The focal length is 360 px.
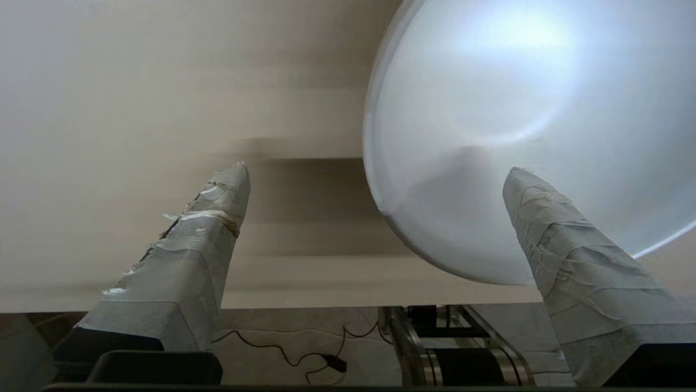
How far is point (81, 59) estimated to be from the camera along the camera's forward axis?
0.468ft

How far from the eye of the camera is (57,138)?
0.161 meters

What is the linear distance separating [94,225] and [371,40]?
167 millimetres

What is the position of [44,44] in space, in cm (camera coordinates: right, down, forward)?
(-11.7, -5.8, 13.9)

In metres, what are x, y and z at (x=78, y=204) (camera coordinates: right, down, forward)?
(-0.135, 0.004, 0.180)

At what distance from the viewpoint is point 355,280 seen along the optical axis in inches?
8.64

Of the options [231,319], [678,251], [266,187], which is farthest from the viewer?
[231,319]

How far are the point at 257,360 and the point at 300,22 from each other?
1816 millimetres

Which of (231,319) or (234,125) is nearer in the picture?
(234,125)

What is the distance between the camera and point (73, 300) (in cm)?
21.8

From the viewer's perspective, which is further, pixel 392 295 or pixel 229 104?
pixel 392 295

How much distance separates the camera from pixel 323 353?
67.36 inches

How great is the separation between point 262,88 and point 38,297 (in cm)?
19.4

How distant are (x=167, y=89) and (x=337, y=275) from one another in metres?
0.132

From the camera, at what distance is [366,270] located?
0.215m

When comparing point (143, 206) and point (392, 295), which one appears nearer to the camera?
point (143, 206)

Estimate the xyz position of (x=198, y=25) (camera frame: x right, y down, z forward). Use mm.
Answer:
(-57, -65, 138)

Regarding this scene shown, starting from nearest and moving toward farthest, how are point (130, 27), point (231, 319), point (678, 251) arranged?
point (130, 27) → point (678, 251) → point (231, 319)

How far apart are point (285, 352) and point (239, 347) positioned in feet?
0.700

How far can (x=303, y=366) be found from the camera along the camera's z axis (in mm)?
1720

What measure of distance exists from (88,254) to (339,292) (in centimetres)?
14.3

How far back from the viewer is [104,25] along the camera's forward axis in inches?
5.37

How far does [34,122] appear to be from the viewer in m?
0.156
